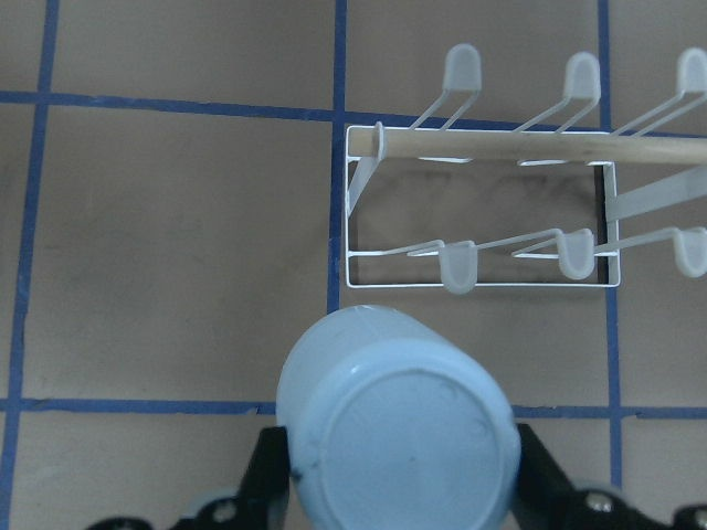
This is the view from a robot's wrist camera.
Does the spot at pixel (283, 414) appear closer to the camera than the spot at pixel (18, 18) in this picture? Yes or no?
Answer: yes
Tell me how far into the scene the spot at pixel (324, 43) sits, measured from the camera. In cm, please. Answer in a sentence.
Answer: Along the camera's viewing axis, the spot at pixel (324, 43) is 43 centimetres out.
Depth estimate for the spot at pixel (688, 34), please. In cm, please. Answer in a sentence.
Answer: By my estimate, the spot at pixel (688, 34) is 46 centimetres from the camera.
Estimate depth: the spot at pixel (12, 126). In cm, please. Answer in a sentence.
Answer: The distance between the camera and the spot at pixel (12, 126) comes out to 40 centimetres.
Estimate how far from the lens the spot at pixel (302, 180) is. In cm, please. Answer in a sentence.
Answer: From the lens, the spot at pixel (302, 180) is about 42 centimetres away.
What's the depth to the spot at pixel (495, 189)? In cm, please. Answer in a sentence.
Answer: The range from the camera to the spot at pixel (495, 189) is 43 centimetres.
